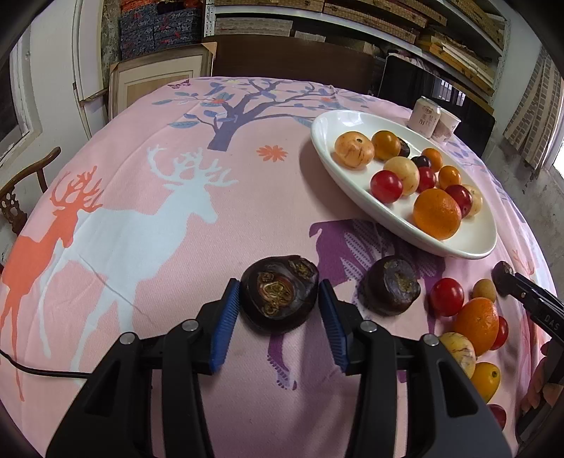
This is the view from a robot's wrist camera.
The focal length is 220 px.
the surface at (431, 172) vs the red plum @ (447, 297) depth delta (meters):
0.082
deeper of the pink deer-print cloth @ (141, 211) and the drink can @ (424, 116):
drink can
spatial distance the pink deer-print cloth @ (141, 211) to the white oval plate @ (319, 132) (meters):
0.182
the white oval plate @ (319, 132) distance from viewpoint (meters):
0.203
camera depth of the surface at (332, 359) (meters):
0.106
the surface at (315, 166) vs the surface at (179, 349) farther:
surface at (315, 166)
